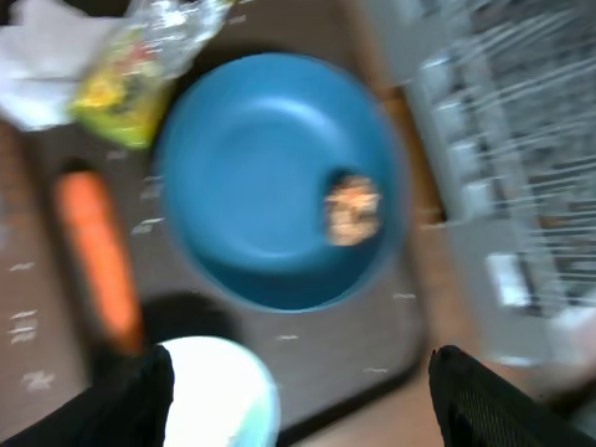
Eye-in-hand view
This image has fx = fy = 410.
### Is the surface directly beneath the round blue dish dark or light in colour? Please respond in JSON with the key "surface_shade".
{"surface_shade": "dark"}

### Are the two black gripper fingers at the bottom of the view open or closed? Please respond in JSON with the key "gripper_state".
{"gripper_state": "open"}

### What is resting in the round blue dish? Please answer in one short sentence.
A small brown and tan object is resting in the blue dish.

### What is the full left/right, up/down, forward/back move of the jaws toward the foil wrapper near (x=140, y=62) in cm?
Move 12.4 centimetres to the left, 4.8 centimetres up and 25.6 centimetres forward.

